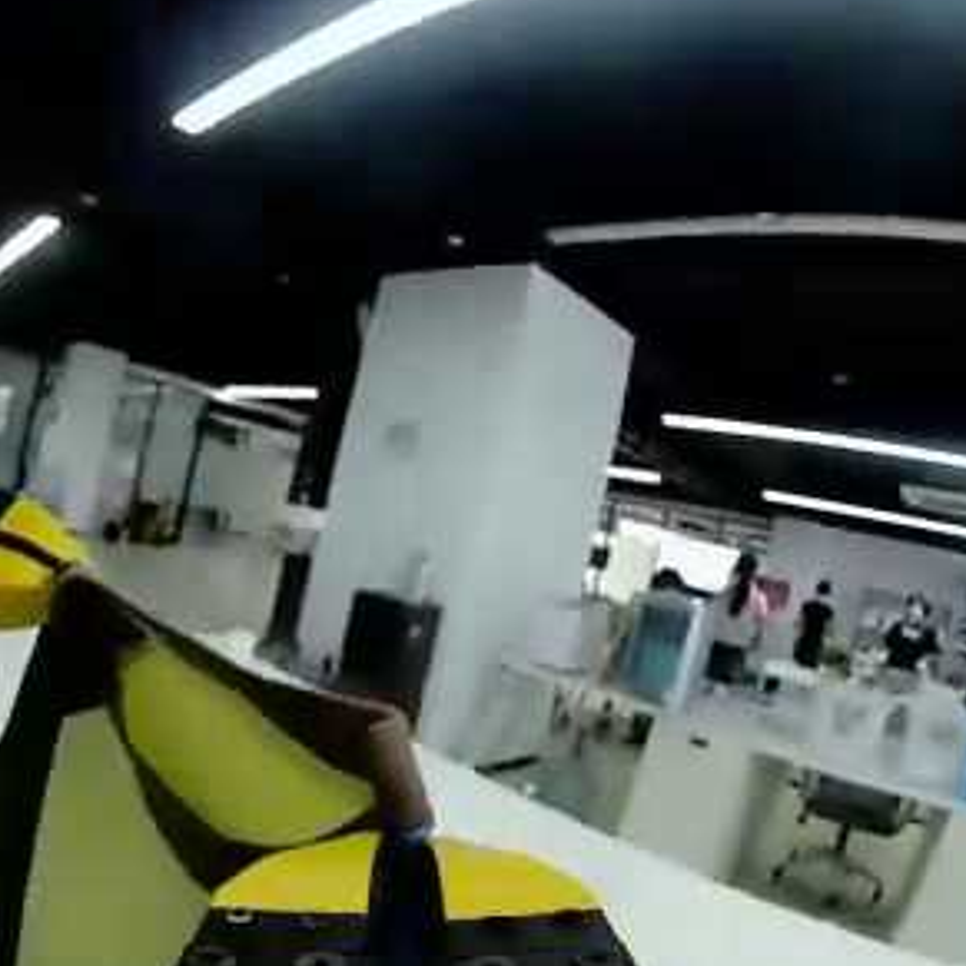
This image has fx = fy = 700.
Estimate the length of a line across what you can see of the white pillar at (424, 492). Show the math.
Physical span: about 137.8 cm
Edges: (336, 471), (588, 532)
Span in the image = sqrt((588 - 336)^2 + (532 - 471)^2) = 259 px
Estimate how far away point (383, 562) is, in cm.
346.2
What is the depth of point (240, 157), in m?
3.054
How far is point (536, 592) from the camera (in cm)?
350.5
